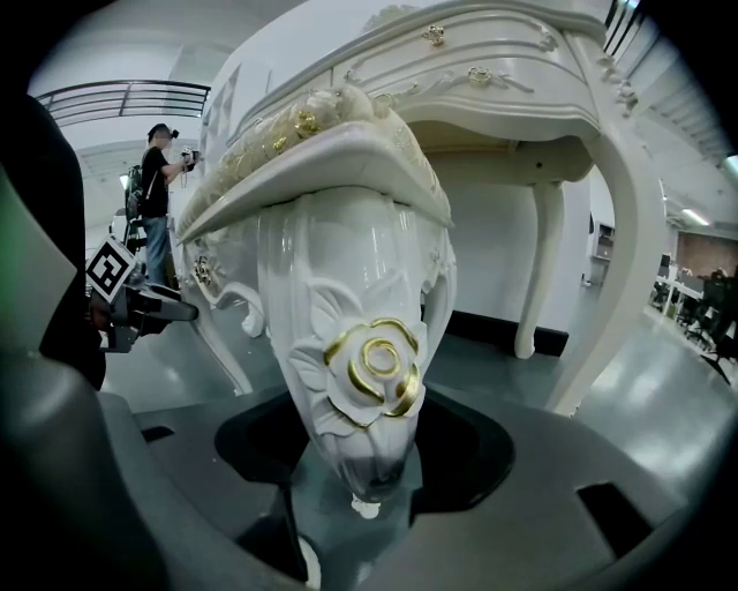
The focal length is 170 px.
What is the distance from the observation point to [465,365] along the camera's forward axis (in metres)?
0.49

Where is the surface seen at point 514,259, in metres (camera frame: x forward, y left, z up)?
(0.447, -0.463, 0.120)

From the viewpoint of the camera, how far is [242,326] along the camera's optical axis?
62.6 centimetres

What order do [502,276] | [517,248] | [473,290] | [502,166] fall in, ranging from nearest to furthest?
[502,166] → [517,248] → [502,276] → [473,290]

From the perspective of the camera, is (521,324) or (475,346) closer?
(521,324)

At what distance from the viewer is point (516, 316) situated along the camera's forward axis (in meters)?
0.50

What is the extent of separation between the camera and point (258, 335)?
64.7 centimetres

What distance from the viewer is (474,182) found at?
400 millimetres

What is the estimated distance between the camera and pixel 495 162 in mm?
337

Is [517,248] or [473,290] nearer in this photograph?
[517,248]

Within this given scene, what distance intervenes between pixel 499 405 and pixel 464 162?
658 millimetres

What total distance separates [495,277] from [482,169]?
1.105ft

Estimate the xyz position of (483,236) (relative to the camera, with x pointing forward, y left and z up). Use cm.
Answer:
(47.7, -36.8, 19.4)

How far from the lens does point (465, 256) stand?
21.07 inches

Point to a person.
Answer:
[163,163]

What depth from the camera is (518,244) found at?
0.43m

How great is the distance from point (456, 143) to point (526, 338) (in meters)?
0.61

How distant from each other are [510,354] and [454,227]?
0.48 meters
